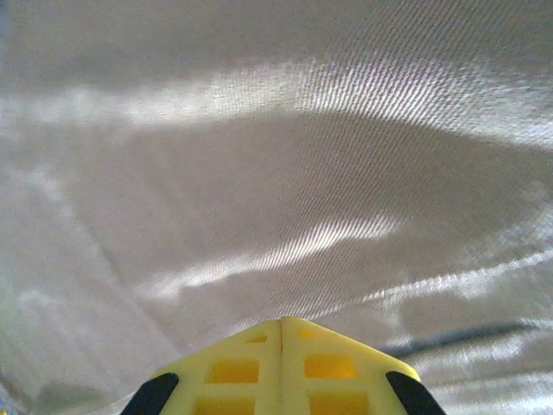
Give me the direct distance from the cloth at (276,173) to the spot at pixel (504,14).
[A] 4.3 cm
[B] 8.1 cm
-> [B] 8.1 cm
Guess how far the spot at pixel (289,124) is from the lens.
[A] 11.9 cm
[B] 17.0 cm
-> [A] 11.9 cm
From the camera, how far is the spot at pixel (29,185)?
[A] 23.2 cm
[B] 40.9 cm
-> [A] 23.2 cm
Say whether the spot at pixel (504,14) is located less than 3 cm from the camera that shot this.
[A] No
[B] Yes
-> [A] No
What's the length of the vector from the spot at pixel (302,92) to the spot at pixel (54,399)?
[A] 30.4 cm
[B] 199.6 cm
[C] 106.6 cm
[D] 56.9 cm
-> [D] 56.9 cm
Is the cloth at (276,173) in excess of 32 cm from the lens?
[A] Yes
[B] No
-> [B] No
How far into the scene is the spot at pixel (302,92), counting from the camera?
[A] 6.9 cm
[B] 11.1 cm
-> [B] 11.1 cm
